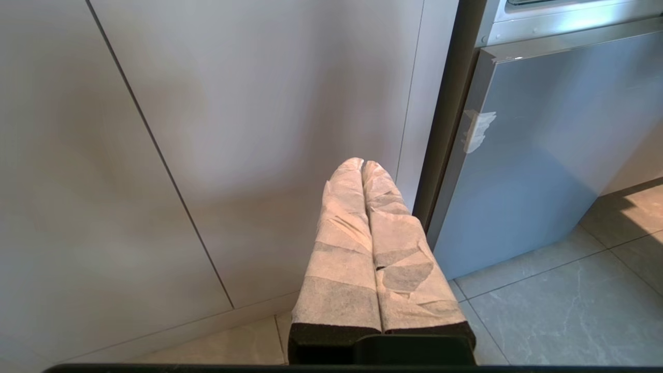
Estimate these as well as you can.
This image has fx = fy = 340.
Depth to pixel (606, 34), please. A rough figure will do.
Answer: 64 cm
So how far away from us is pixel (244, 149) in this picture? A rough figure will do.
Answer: 63 cm
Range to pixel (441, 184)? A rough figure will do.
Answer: 84 cm
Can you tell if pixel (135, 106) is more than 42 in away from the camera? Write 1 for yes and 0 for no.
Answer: 0
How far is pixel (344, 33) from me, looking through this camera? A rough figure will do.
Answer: 54 cm
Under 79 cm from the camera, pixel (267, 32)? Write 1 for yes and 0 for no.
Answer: 1
